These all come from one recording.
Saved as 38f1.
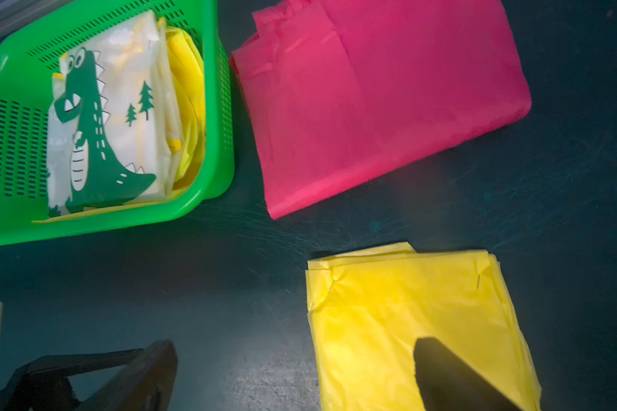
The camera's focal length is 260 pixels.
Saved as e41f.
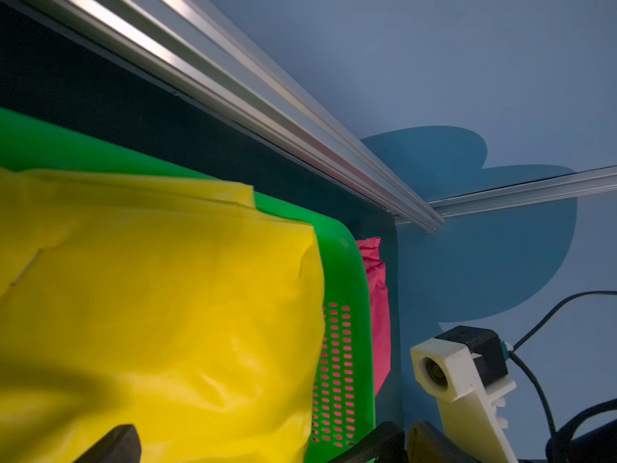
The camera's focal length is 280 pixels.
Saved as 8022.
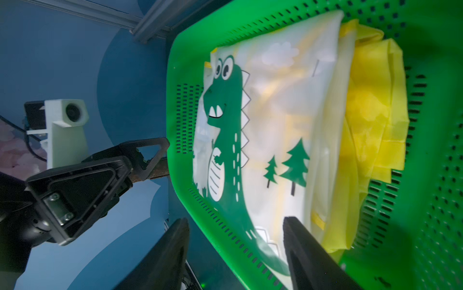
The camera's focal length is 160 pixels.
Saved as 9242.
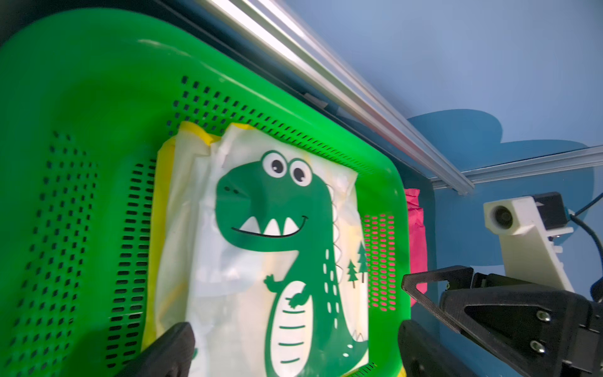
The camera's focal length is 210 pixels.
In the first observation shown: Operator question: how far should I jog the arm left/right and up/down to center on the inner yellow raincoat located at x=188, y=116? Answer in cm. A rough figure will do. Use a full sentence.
The gripper is lined up with the inner yellow raincoat located at x=188, y=116 once it moves 13 centimeters to the left and 5 centimeters up.

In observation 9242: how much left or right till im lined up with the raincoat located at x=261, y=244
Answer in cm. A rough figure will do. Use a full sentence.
For the fingers to line up with the raincoat located at x=261, y=244, the hand should shift 3 centimeters to the left.

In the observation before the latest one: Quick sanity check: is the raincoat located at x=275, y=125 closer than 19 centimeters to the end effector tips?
Yes.

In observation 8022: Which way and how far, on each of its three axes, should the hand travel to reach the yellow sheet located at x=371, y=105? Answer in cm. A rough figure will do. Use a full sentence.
For the tool tip to get to the yellow sheet located at x=371, y=105, move it 12 centimeters to the right, 5 centimeters up and 7 centimeters forward.

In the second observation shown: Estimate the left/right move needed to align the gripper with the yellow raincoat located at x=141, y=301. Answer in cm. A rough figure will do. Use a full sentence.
Relative to the jaws, the side-to-side position of the yellow raincoat located at x=141, y=301 is 6 centimeters to the left.

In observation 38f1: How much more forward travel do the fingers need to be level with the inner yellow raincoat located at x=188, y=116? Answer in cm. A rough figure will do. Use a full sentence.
The fingertips would draw even with the inner yellow raincoat located at x=188, y=116 after a forward move of 29 centimeters.

